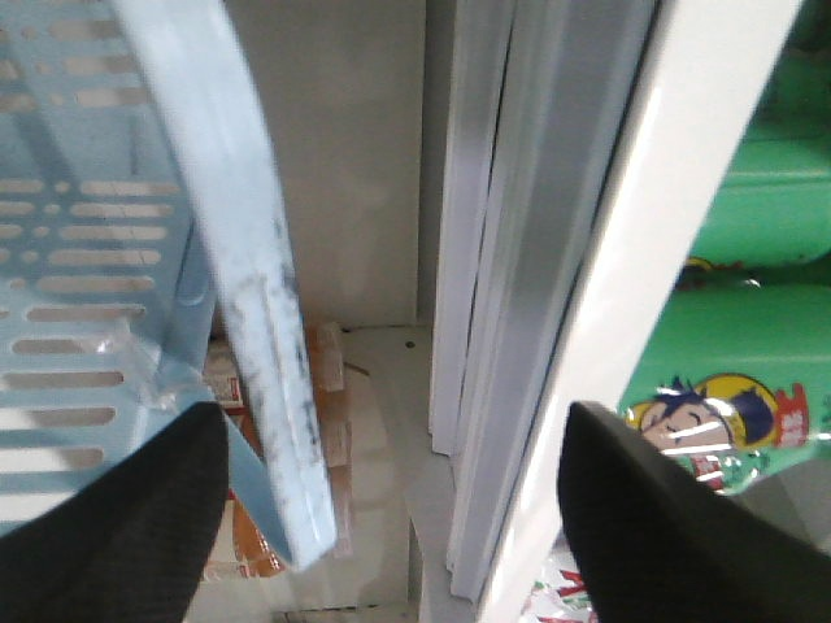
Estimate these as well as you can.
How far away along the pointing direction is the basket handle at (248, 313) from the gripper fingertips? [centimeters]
Estimated 1.0 centimeters.
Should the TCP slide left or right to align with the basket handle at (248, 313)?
Left!
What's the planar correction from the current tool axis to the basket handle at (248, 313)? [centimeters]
The gripper should go 2.8 centimeters to the left and 2.4 centimeters up.
